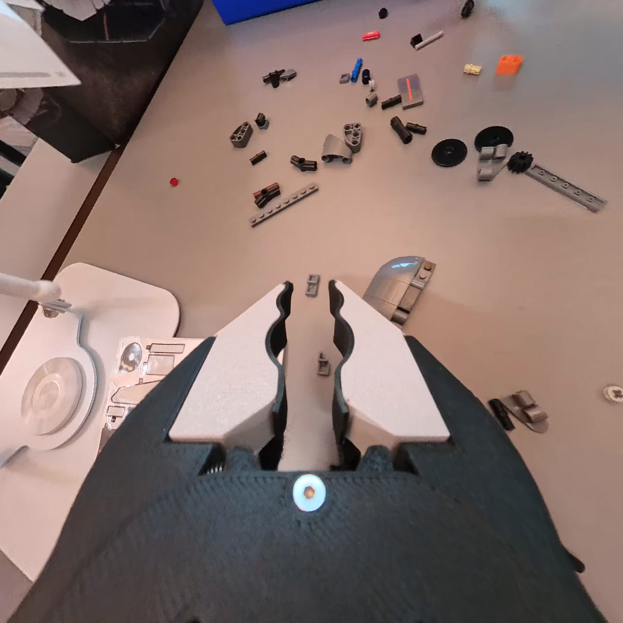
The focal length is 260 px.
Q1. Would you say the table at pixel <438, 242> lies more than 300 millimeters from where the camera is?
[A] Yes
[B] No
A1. B

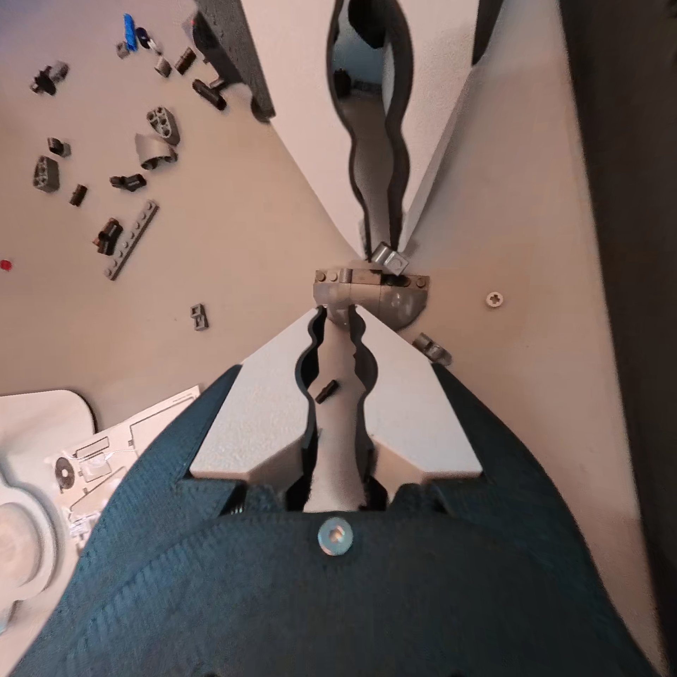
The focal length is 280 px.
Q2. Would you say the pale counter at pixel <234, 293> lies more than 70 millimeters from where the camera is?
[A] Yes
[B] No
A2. A

